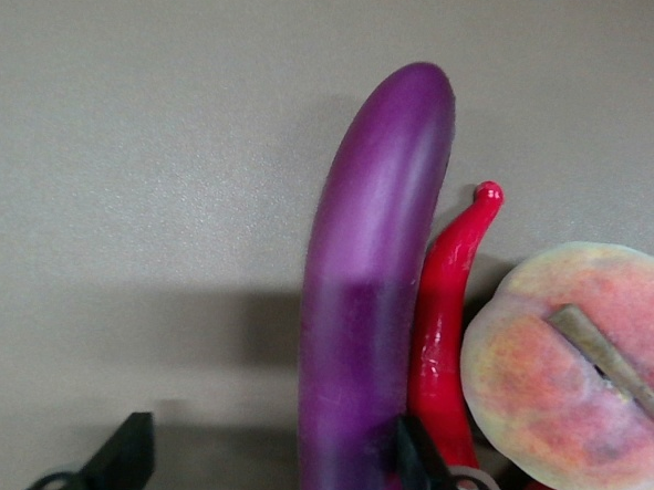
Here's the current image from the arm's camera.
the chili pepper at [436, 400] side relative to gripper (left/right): Right
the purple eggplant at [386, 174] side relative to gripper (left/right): Right
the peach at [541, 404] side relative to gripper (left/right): Right
